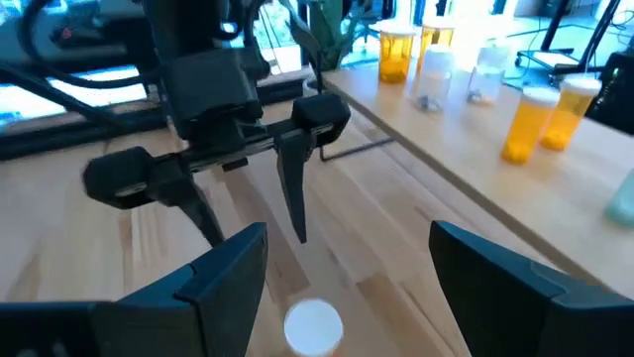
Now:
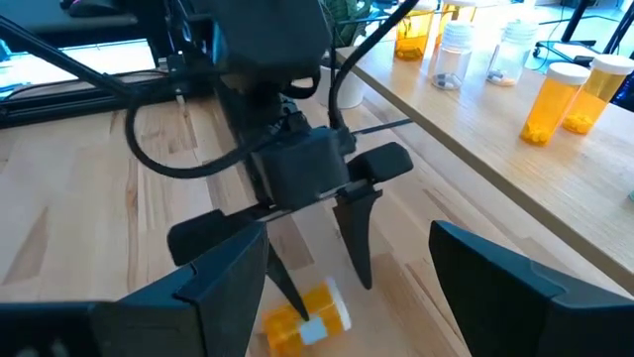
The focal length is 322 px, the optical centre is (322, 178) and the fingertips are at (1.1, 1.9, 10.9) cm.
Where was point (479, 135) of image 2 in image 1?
[462, 155]
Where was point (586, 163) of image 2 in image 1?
[564, 179]
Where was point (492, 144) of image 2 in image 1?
[474, 163]
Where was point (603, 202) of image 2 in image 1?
[582, 218]
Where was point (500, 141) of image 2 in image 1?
[482, 160]
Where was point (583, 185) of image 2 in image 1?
[562, 202]
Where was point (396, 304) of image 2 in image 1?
[392, 323]
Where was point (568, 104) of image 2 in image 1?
[543, 123]
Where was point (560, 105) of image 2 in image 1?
[536, 125]
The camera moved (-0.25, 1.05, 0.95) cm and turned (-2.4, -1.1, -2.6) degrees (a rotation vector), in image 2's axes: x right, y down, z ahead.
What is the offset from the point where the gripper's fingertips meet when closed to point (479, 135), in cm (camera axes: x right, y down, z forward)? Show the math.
Same point in image 1: (462, 155)
Lens distortion: small
With the camera's turn undone = (462, 155) rotated by (2.4, 1.1, 2.6) degrees = (471, 148)
Shift in y = 148 - 135 = 13 px
Pixels from centre = 148 - 178 = -30 px
Depth = (focal length × move down - pixels from centre × move ahead) / shift = (322 × 1.05 - (-30) × 0.95) / 13 = (338.1 - (-28.5)) / 13 = 366.6 / 13 = 28.2 cm
Right of the camera ≈ 13.9 cm
Down from the camera ≈ -3.8 cm
From the fingertips = (right, down, depth) - fingertips = (13.9, -3.8, 28.2) - (1.1, 1.9, 10.9) = (12.8, -5.7, 17.3) cm
Would closing now pinch that exact spot? no
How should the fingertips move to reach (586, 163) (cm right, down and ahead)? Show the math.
Same point in image 1: (564, 179)
Lens distortion: small
With the camera's turn undone = (564, 179) rotated by (2.4, 1.1, 2.6) degrees = (574, 177)
Shift in y = 177 - 163 = 14 px
Pixels from centre = 177 - 178 = -1 px
Depth = (focal length × move down - pixels from centre × move ahead) / shift = (322 × 1.05 - (-1) × 0.95) / 14 = (338.1 - (-0.95)) / 14 = 339.05 / 14 = 24.2 cm
Right of the camera ≈ 20.1 cm
Down from the camera ≈ -1.2 cm
From the fingertips = (right, down, depth) - fingertips = (20.1, -1.2, 24.2) - (1.1, 1.9, 10.9) = (19.0, -3.1, 13.3) cm
Would closing now pinch that exact spot? no
